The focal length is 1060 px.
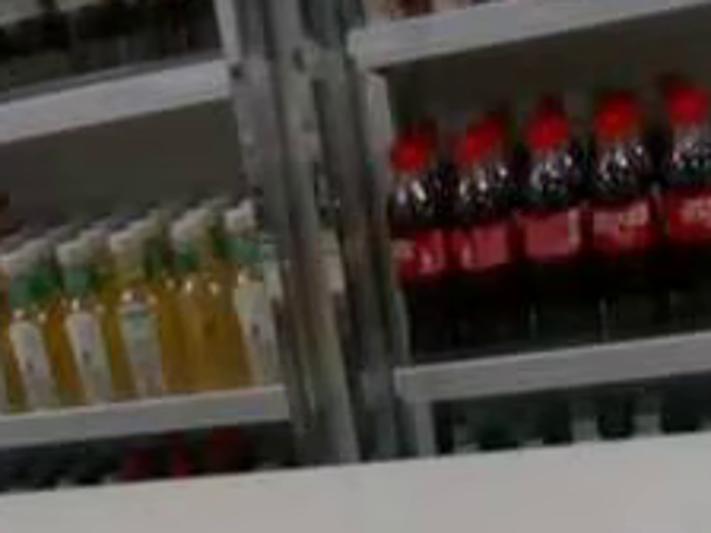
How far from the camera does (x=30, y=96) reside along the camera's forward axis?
1.224m

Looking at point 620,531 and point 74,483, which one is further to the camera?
point 74,483

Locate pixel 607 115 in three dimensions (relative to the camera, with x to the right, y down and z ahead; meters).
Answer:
(0.257, -0.151, 1.114)

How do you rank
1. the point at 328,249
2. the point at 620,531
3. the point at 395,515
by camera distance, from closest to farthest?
the point at 620,531 → the point at 395,515 → the point at 328,249

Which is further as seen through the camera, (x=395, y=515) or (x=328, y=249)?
(x=328, y=249)

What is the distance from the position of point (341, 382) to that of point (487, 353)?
16.3 cm

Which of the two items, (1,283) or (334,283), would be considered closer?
(334,283)

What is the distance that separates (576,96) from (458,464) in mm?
815

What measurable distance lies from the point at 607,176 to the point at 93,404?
2.104 feet

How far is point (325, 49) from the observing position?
1.114 m

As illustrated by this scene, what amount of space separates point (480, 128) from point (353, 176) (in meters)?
0.156

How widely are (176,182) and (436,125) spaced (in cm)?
37.9

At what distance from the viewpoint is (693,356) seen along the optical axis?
1075 millimetres

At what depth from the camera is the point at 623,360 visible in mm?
1089

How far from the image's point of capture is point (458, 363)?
3.692 ft

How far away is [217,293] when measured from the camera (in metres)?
1.203

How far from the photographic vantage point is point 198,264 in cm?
120.9

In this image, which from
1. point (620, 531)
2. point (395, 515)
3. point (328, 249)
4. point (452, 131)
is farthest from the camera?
point (452, 131)

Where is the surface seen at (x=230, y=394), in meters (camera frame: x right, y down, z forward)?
(-0.143, 0.147, 1.184)

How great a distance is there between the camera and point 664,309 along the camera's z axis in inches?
43.69

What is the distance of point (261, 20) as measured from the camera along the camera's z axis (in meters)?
1.055

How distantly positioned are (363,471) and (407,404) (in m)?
0.497

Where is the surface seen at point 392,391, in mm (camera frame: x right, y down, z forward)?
(39, 139, 1153)
